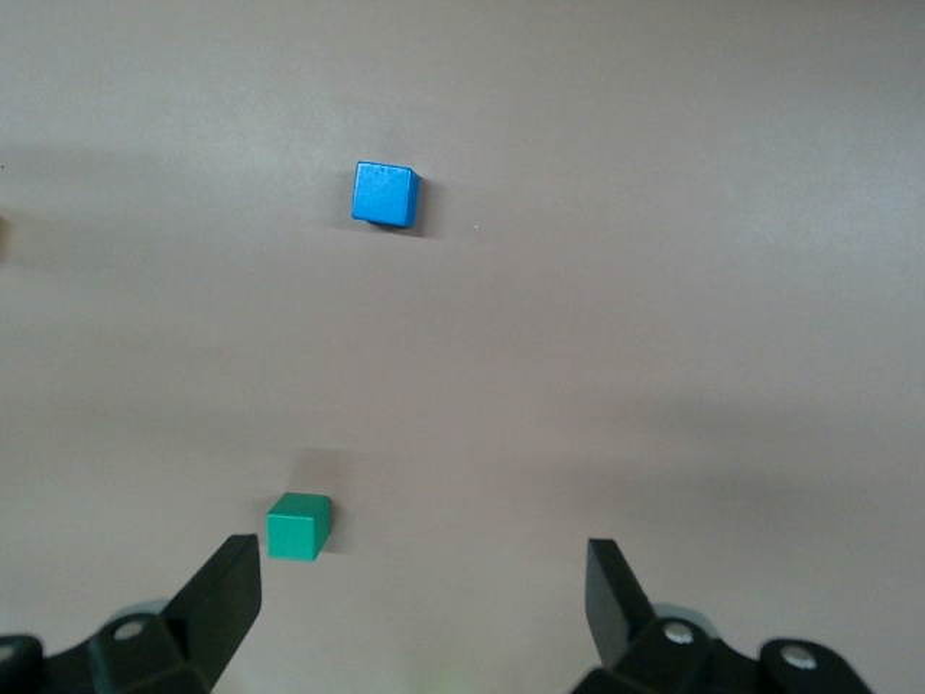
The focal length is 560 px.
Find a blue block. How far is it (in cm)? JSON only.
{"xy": [383, 188], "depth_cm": 48.7}
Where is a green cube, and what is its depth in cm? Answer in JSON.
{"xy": [299, 516], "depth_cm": 55.3}
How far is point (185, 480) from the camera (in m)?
0.60
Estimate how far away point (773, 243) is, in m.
0.53
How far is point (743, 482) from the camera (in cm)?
57.1
